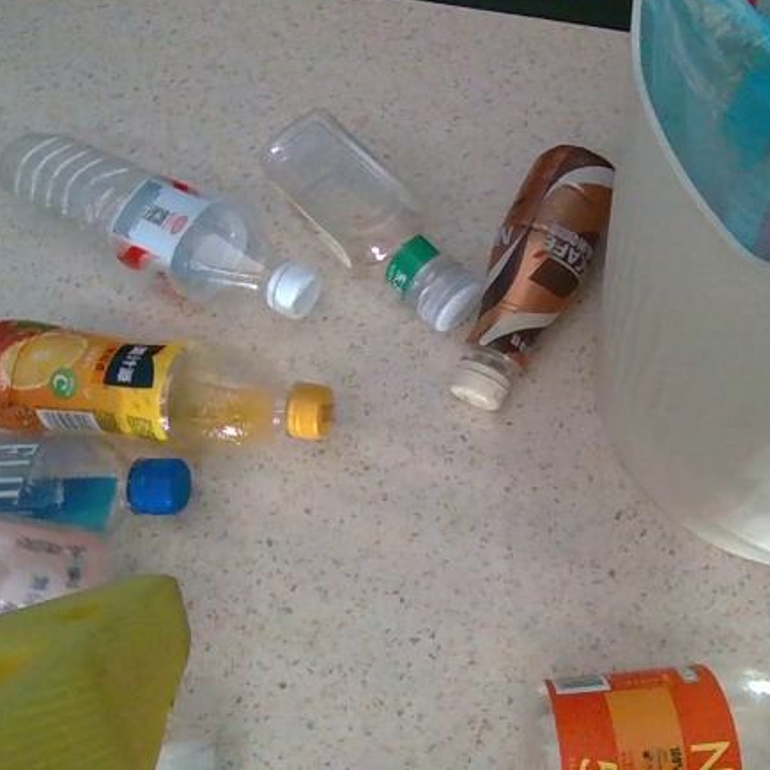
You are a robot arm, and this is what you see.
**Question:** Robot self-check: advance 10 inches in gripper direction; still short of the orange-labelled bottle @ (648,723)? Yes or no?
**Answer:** No

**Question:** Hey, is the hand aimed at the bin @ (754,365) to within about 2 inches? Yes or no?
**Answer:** No

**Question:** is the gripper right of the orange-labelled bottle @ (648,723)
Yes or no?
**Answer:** No

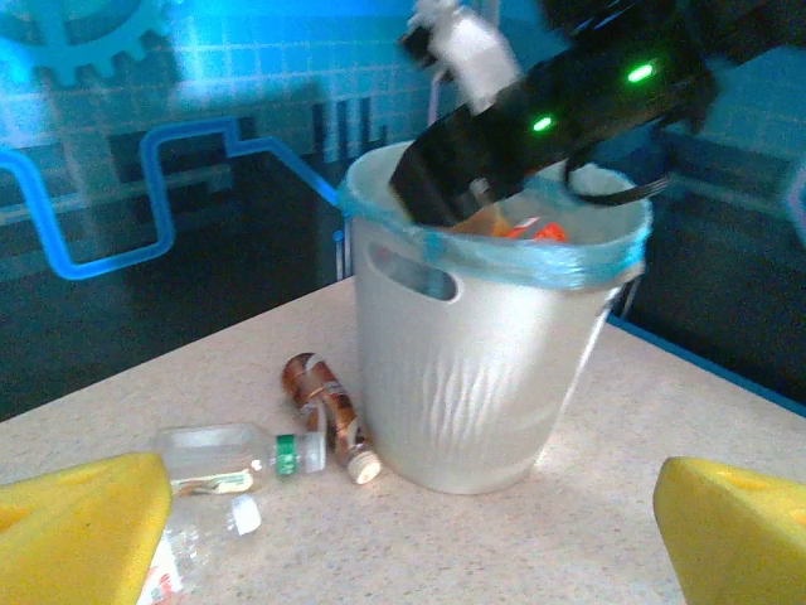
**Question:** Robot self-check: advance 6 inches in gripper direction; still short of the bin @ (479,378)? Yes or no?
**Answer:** Yes

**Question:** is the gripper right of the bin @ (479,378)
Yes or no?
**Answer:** No

